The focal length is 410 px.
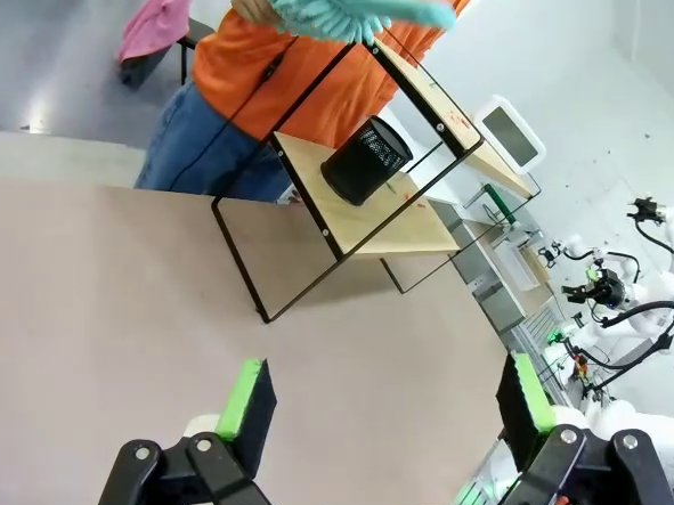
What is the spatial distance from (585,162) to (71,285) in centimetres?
379.7

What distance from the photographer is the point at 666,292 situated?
83.2 centimetres

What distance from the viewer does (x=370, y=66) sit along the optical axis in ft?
2.406

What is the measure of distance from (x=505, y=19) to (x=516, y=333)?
7.365ft

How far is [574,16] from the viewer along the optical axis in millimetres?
2592

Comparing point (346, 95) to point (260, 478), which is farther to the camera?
point (346, 95)

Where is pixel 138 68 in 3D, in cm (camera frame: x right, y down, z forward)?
(-105.0, -96.3, 184.0)

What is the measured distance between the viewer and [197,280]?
0.509 m

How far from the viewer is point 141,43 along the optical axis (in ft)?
5.673

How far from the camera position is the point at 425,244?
67.9cm

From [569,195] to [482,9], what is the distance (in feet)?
5.848

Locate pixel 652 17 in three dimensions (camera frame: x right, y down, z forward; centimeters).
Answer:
(253.1, -190.2, 218.1)

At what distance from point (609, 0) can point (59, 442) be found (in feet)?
13.529

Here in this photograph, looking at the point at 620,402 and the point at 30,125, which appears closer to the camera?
the point at 620,402

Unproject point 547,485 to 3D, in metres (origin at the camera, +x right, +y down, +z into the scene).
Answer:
(0.044, 0.049, 0.068)

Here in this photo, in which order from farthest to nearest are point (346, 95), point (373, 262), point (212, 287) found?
point (373, 262) > point (346, 95) > point (212, 287)

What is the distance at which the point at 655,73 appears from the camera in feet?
8.646

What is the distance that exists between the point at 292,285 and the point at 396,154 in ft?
0.859

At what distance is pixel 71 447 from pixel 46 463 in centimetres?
3.1

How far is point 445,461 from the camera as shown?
24.44 inches

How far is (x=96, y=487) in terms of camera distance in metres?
0.271

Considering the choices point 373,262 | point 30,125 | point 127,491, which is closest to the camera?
point 127,491

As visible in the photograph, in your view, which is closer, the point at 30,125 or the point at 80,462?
the point at 80,462
